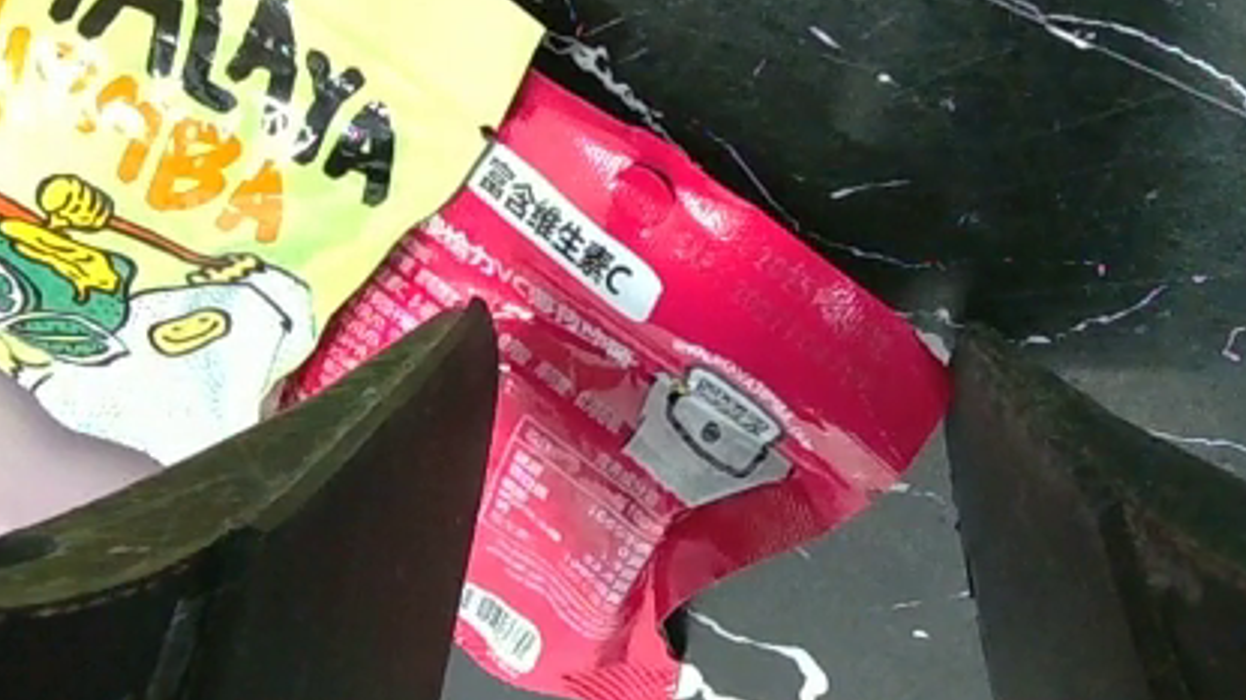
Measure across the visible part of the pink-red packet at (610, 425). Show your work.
True size ≈ 6.3 cm
Endpoints: (396, 252), (770, 555)
Size in the image = sqrt((770 - 396)^2 + (555 - 252)^2) = 481 px
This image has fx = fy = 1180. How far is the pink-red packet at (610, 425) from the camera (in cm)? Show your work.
Depth = focal length * true size / size in the image = 1180 * 6.3 / 481 = 15.5 cm
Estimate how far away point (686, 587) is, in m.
0.162
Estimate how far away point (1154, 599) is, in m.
0.079
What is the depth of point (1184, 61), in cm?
12.9
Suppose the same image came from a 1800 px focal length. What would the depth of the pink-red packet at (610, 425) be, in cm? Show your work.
Depth = focal length * true size / size in the image = 1800 * 6.3 / 481 = 23.6 cm
